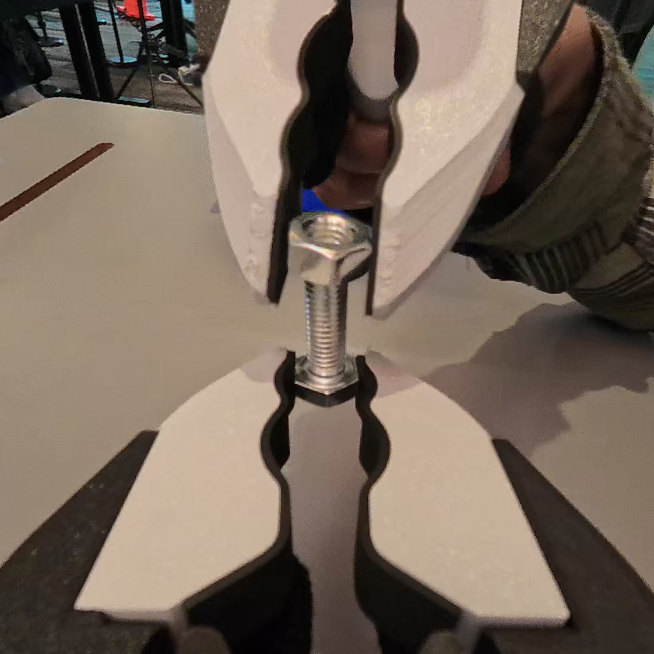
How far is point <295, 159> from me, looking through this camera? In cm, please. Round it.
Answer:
Approx. 11 centimetres
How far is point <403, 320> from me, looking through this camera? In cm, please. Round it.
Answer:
Approx. 37 centimetres
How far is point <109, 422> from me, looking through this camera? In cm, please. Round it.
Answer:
Approx. 27 centimetres
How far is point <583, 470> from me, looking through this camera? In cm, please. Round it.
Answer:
Approx. 27 centimetres
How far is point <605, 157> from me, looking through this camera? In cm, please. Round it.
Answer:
Approx. 22 centimetres
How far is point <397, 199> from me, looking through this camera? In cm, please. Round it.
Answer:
Approx. 10 centimetres
